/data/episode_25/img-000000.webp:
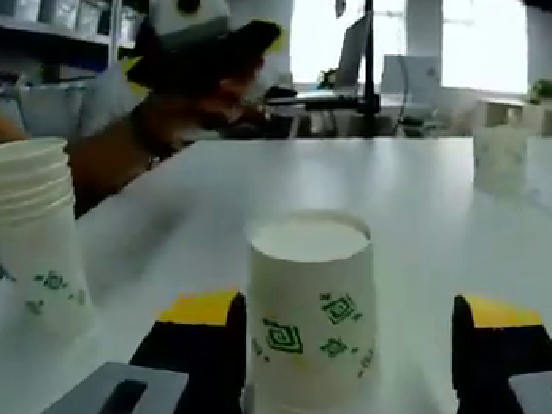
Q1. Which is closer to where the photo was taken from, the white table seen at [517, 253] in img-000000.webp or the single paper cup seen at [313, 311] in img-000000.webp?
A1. the single paper cup

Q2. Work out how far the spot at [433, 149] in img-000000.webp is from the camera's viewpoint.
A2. 69.7 cm

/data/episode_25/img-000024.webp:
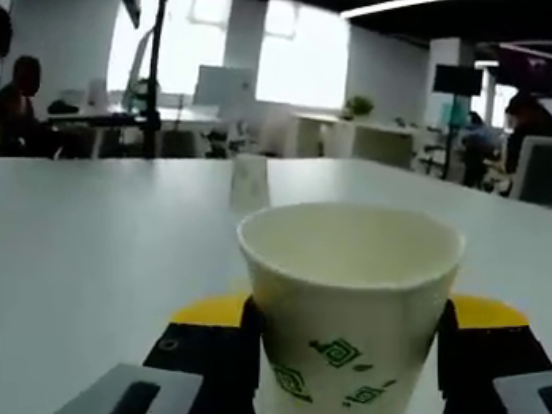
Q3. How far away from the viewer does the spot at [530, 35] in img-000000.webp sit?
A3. 376.8 cm

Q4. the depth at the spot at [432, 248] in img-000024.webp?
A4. 11.1 cm

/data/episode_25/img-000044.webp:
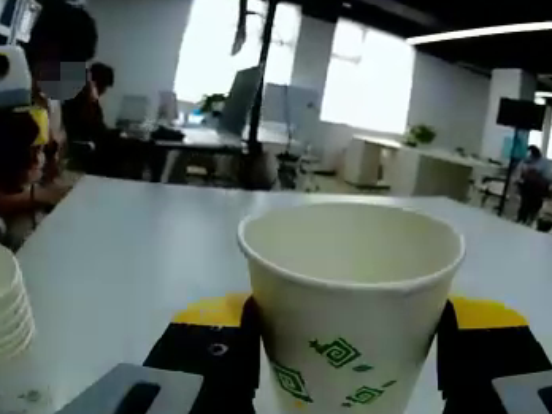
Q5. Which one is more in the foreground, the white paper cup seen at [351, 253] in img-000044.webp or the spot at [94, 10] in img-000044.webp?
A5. the white paper cup seen at [351, 253] in img-000044.webp

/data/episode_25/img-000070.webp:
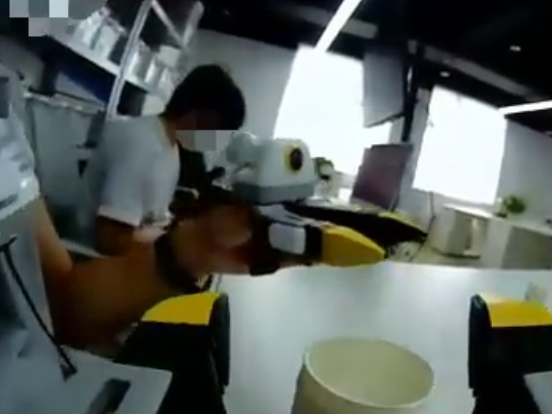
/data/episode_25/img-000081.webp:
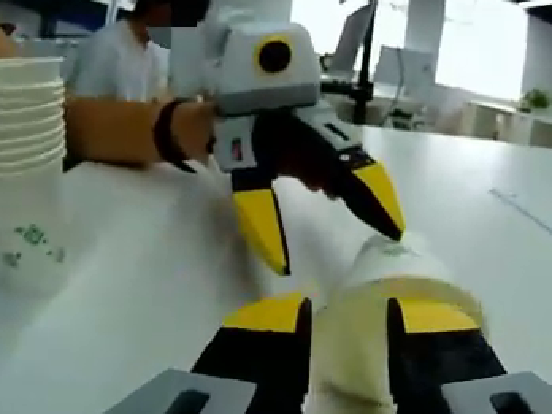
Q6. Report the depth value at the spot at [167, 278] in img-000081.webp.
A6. 21.8 cm

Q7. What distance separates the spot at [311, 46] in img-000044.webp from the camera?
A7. 498.3 cm

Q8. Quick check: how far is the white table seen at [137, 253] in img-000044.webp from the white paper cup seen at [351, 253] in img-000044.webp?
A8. 42.3 cm

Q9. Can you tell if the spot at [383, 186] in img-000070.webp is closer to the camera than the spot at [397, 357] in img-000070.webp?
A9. no

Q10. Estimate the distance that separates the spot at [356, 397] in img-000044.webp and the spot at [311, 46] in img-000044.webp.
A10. 558.1 cm

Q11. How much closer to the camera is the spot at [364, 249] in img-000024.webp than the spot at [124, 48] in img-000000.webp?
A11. 202.7 cm

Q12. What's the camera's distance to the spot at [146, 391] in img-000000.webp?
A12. 6.4 cm

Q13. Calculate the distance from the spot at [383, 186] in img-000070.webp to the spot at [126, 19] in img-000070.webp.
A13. 240.0 cm

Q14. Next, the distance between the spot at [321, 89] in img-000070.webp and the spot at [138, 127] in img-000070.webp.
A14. 443.1 cm

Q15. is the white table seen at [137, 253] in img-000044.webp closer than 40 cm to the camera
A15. no

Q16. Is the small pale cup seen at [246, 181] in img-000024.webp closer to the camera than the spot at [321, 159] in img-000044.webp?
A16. yes

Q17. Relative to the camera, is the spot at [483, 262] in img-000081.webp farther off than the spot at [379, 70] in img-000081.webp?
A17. no

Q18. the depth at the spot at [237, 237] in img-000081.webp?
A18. 27.8 cm

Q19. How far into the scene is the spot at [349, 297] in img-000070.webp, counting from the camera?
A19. 61.1 cm

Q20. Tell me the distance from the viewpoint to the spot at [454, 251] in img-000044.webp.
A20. 9.9 cm

